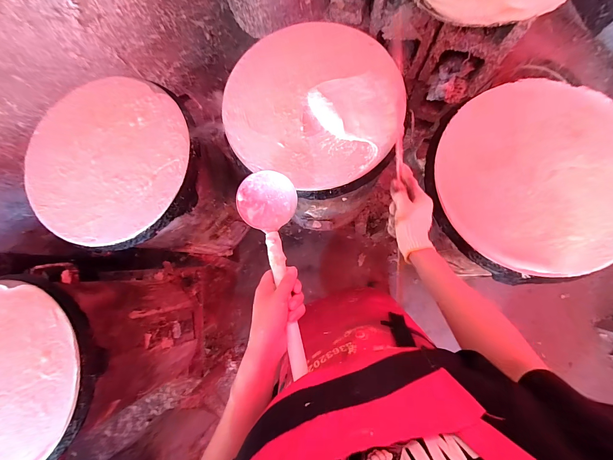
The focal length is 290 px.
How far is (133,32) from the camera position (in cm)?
105.0

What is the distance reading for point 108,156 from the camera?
2.097 feet

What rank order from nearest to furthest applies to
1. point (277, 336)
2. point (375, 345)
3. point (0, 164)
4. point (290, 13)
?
1. point (277, 336)
2. point (375, 345)
3. point (290, 13)
4. point (0, 164)

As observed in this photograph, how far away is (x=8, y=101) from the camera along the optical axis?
1003 millimetres

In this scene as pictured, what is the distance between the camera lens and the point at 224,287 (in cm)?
153.6

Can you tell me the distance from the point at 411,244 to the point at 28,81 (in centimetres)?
132.6

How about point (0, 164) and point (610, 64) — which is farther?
point (610, 64)

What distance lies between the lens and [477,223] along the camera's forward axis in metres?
0.554

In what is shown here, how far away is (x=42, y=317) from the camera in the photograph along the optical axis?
0.582 m

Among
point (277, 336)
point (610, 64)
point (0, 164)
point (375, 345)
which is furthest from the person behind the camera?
point (610, 64)

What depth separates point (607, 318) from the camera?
4.091 feet

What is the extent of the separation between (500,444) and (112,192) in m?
0.726

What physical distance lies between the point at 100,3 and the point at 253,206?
978 millimetres

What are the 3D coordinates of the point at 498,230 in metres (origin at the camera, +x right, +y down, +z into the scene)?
(0.358, 0.000, 0.549)

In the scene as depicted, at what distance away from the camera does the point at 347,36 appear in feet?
2.083

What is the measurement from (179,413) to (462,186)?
3.784 ft

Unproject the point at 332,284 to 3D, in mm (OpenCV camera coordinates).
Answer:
(126, 264, 1420)

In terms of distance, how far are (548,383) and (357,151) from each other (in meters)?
0.447

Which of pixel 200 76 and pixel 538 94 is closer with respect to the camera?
pixel 538 94

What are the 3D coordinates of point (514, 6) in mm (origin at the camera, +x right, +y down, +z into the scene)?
(415, -447, 589)

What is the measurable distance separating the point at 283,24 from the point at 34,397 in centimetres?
112.3

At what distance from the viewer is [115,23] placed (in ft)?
3.268

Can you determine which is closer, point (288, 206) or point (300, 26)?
point (288, 206)
